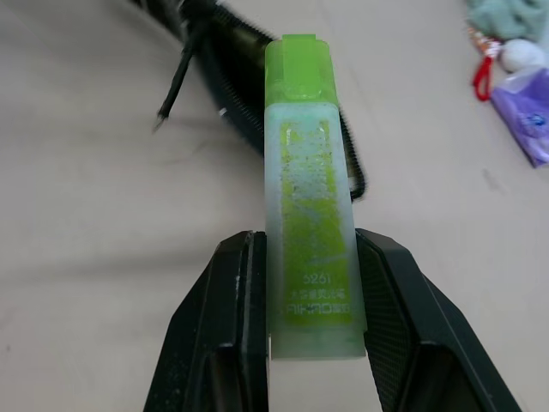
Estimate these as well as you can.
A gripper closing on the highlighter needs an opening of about 0.9 inches.
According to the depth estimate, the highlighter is 3.6 inches from the camera.
